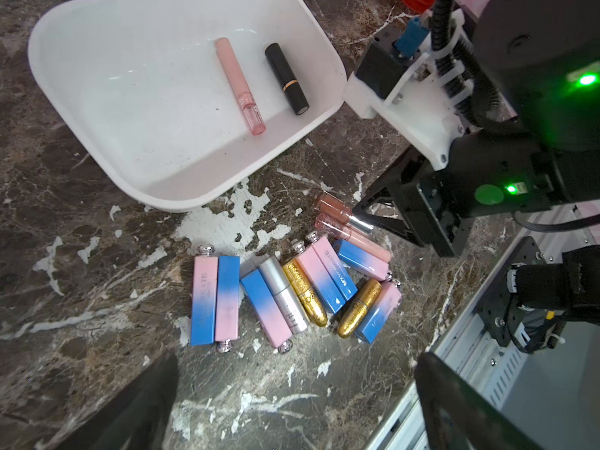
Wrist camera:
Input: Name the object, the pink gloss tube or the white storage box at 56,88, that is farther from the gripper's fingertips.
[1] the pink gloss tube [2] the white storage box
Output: [1]
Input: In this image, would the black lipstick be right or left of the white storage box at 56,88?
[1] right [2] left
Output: [1]
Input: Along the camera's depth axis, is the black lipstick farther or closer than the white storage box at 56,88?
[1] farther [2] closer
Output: [1]
